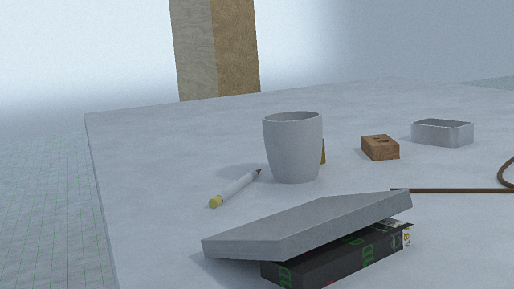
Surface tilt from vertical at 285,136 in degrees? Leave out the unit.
2
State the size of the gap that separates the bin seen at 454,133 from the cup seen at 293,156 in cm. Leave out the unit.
17.5
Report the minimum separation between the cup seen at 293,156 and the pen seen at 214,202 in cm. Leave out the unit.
1.7
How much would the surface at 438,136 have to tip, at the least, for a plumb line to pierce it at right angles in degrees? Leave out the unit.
90
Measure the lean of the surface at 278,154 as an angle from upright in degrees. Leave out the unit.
7
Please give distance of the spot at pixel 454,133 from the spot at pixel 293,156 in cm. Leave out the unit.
23.3
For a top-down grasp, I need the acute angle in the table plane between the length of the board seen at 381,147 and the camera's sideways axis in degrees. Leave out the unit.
88
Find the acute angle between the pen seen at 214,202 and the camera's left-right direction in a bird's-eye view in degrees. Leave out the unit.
68
